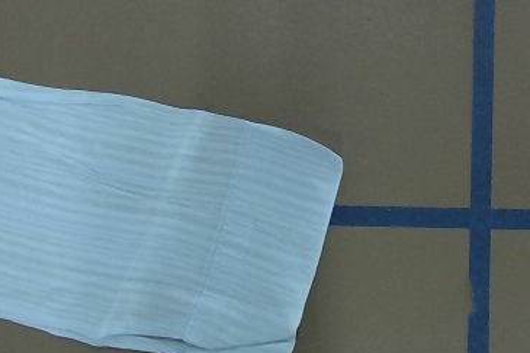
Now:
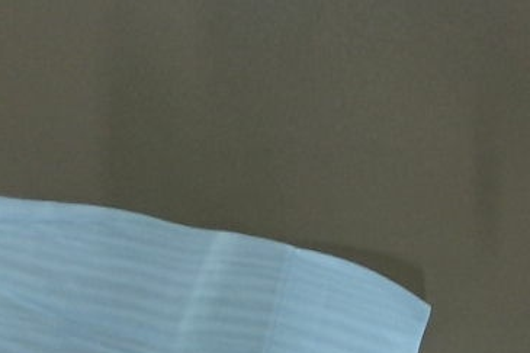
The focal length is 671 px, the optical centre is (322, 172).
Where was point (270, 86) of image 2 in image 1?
[237, 12]
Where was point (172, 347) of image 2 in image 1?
[165, 189]
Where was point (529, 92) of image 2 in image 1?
[416, 16]
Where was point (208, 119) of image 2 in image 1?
[194, 35]
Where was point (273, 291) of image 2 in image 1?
[236, 151]
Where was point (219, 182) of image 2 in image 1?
[201, 77]
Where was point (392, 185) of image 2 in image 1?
[320, 80]
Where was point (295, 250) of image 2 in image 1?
[251, 123]
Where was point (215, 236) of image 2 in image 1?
[196, 114]
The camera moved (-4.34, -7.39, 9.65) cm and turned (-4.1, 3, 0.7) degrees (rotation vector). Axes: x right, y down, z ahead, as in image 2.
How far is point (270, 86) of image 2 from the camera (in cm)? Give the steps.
In image 1: (237, 12)
Lens distortion: small
Corrected for the turn = (237, 12) rotated by (4.1, -3, -0.7) degrees = (197, -40)
Parallax in y = -40 - 86 = -126 px
Pixels from centre = -40 - 172 = -212 px
Depth = (focal length * move down - pixels from centre * move ahead) / parallax = (671 * (-7.39) - (-212) * 9.65) / (-126) = (-4958.69 - (-2045.8)) / (-126) = -2912.89 / (-126) = 23.1 cm
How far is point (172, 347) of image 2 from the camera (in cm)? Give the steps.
In image 1: (165, 189)
Lens distortion: small
Corrected for the turn = (165, 189) rotated by (4.1, -3, -0.7) degrees = (127, 143)
Parallax in y = 143 - 347 = -204 px
Pixels from centre = 143 - 172 = -29 px
Depth = (focal length * move down - pixels from centre * move ahead) / parallax = (671 * (-7.39) - (-29) * 9.65) / (-204) = (-4958.69 - (-279.85)) / (-204) = -4678.84 / (-204) = 22.9 cm
